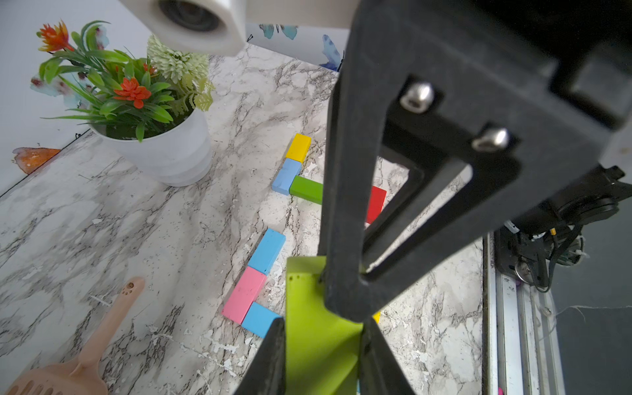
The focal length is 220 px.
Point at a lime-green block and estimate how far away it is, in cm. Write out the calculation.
Position in the image: (321, 336)
Endpoints: (286, 325), (362, 325)
Apparent size = 362 - 286 = 76 px
Physical size ≈ 2.8 cm
Distance from the camera = focal length × physical size / apparent size = 220 × 2.8 / 76 = 8.1 cm
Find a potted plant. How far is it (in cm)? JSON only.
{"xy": [141, 100], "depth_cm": 24.4}
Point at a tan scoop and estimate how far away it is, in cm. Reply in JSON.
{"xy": [73, 377], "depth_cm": 23.1}
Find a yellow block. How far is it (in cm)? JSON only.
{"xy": [297, 152], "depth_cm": 40.1}
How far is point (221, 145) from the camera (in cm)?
41.5
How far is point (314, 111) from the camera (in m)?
0.483
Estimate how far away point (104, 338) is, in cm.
25.6
